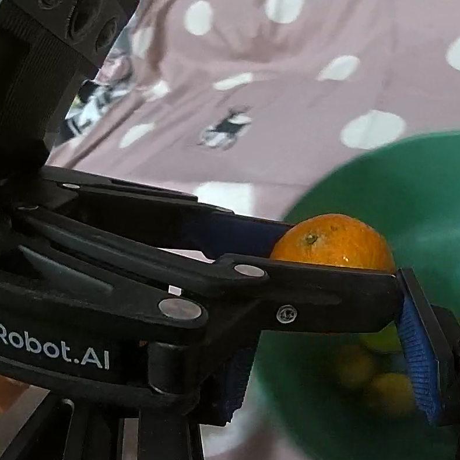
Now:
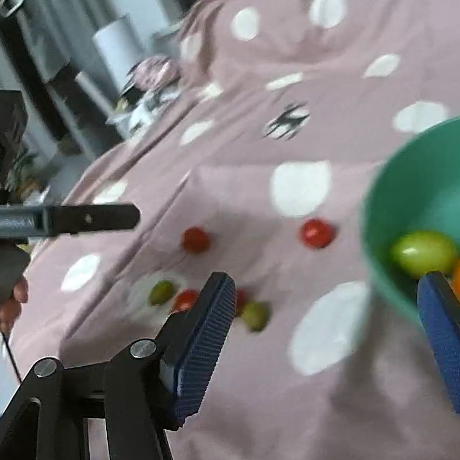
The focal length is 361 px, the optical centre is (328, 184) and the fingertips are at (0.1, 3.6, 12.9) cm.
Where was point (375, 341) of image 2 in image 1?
[271, 433]
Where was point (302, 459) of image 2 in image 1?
out of view
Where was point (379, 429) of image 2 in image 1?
out of view
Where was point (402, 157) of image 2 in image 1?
[342, 179]
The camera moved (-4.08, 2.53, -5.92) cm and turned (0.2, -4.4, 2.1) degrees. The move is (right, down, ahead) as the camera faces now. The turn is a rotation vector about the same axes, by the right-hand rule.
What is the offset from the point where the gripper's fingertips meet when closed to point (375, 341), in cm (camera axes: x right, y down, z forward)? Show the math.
Match in image 1: (271, 433)
Lens distortion: too large to triangulate
Estimated depth ~ 21.8 cm
Right of the camera ~ 3.1 cm
Down from the camera ~ 10.3 cm
Offset = (right, down, depth) - fingertips = (3.1, 10.3, 21.8) - (0.1, 3.6, 12.9) = (3.0, 6.7, 8.9) cm
If I closed now, would that point be between the fingertips? no
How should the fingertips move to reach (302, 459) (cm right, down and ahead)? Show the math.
Match in image 1: out of view, so can't triangulate
Estimated depth ~ 15.2 cm
Right of the camera ~ -1.4 cm
Down from the camera ~ 14.8 cm
Offset = (right, down, depth) - fingertips = (-1.4, 14.8, 15.2) - (0.1, 3.6, 12.9) = (-1.5, 11.2, 2.3) cm
If I closed now, would that point be between the fingertips? no
